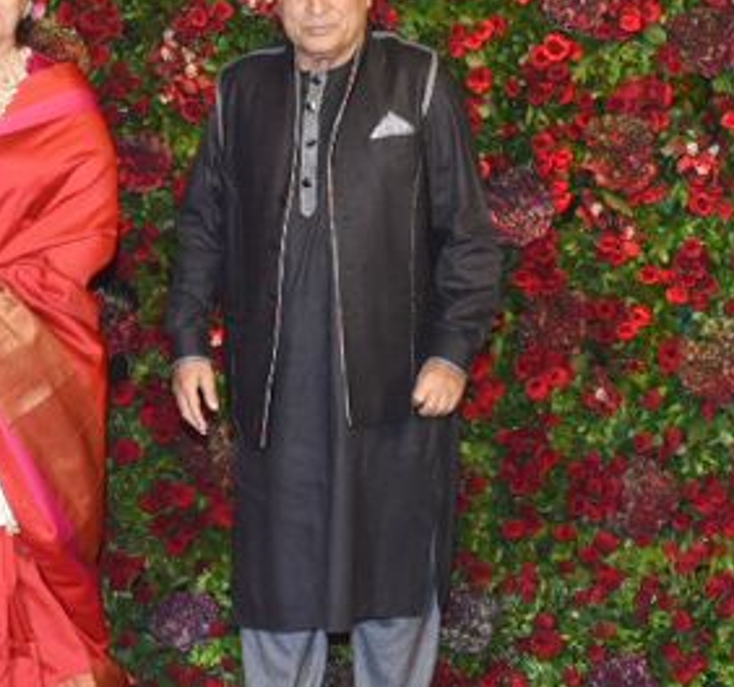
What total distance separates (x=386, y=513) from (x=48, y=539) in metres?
0.60

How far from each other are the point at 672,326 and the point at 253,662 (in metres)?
1.12

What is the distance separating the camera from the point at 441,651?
15.2 ft

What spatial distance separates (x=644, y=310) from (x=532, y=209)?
319 millimetres

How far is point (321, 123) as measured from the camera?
3.99 meters

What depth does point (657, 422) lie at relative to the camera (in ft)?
15.2

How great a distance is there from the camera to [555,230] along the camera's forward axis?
4543 mm

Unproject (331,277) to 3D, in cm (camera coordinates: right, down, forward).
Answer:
(-6, -12, 398)

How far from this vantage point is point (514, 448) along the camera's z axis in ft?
15.0

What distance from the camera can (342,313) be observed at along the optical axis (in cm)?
398

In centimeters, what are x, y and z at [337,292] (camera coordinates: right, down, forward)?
(-5, -9, 398)

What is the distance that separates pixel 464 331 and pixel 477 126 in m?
0.62

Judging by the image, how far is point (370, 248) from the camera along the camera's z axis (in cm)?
398

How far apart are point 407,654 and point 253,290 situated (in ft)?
2.38

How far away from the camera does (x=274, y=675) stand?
415cm

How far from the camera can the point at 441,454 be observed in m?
4.11

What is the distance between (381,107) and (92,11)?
0.67 m

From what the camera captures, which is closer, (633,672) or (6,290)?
(6,290)

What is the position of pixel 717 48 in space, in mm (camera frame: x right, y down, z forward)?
(677, -572, 4458)

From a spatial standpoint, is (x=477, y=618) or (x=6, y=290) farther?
(x=477, y=618)
